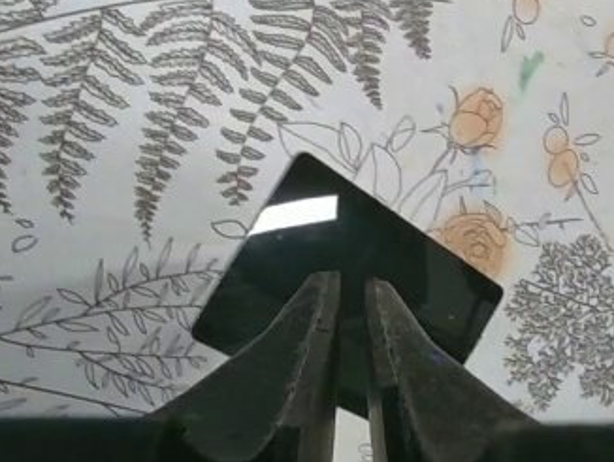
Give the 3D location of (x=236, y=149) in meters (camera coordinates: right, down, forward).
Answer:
(-0.017, -0.019, 0.177)

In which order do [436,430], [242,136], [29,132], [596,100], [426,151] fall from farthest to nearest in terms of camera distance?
[596,100]
[426,151]
[242,136]
[29,132]
[436,430]

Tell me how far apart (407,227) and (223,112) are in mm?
62

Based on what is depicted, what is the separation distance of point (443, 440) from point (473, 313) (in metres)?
0.157

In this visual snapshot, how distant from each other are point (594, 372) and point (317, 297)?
0.539 ft

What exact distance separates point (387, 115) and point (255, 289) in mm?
56

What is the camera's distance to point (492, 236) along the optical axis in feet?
0.718

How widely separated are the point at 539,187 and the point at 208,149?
0.348 ft

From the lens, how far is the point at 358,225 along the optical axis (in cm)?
19.7

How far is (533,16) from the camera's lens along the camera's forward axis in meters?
0.206

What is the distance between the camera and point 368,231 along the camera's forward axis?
0.199 m

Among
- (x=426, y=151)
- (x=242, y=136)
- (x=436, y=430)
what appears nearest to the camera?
(x=436, y=430)

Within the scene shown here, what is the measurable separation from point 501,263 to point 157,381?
10.7cm

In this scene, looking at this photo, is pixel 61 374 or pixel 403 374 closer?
pixel 403 374

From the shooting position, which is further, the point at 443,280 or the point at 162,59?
the point at 443,280

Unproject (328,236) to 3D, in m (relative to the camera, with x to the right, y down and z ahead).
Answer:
(0.006, 0.001, 0.194)

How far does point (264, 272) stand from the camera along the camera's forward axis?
0.188 metres

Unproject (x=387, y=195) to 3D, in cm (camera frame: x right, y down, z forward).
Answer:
(2.2, -1.0, 19.9)

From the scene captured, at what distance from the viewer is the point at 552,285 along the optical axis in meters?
0.235

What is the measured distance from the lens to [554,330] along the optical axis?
240 millimetres

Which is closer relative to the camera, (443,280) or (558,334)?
(443,280)

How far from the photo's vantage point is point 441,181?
206 millimetres

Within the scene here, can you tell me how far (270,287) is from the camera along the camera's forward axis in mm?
190
